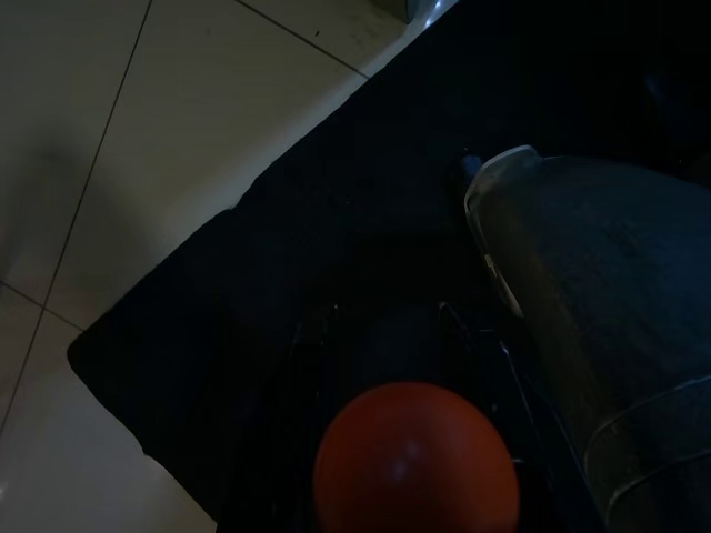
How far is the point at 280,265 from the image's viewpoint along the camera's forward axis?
585 millimetres

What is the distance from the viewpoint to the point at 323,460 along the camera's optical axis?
6.7 cm

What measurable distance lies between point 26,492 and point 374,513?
1016 millimetres

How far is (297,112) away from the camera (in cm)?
54.2

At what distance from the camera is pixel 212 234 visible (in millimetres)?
589

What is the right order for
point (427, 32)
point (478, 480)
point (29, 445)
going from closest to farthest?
1. point (478, 480)
2. point (427, 32)
3. point (29, 445)

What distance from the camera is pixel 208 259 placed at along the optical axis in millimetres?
599

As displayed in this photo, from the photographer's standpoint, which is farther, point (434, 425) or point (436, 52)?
point (436, 52)

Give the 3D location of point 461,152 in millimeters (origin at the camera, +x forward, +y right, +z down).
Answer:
(525, 123, -134)

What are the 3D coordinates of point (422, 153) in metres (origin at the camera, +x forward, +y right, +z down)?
(0.531, 0.078, -0.134)

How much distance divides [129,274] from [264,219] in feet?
0.745

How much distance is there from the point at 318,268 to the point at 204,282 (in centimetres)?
16.1

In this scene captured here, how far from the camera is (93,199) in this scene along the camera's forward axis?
61.6 centimetres

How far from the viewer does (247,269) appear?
23.32 inches

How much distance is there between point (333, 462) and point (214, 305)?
1.906ft

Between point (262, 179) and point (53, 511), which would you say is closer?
point (262, 179)

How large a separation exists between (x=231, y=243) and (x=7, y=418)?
543 mm

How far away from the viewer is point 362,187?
1.795 ft

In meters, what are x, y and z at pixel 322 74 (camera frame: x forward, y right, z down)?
(0.529, -0.041, -0.228)

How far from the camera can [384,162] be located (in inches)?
21.16

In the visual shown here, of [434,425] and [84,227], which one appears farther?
[84,227]

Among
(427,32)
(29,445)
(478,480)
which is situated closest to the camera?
(478,480)

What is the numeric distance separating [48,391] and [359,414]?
2.773 feet
